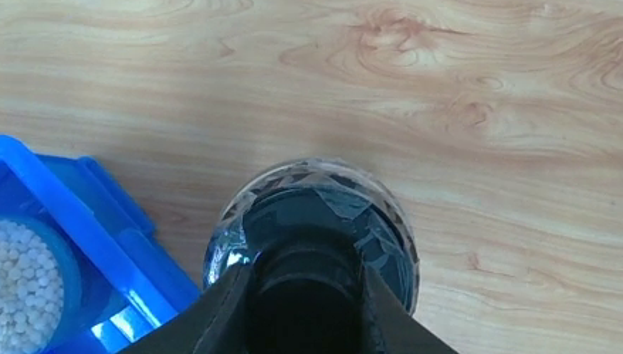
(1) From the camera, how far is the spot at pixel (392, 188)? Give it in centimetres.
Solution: 31.6 cm
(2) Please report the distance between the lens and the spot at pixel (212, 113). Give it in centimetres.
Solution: 32.4 cm
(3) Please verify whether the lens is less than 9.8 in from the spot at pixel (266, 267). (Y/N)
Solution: Y
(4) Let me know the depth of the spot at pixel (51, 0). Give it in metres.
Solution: 0.332 m
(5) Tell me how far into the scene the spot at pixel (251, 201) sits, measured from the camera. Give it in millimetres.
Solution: 163 mm
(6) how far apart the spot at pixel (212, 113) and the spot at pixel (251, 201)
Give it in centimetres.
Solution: 17.0 cm
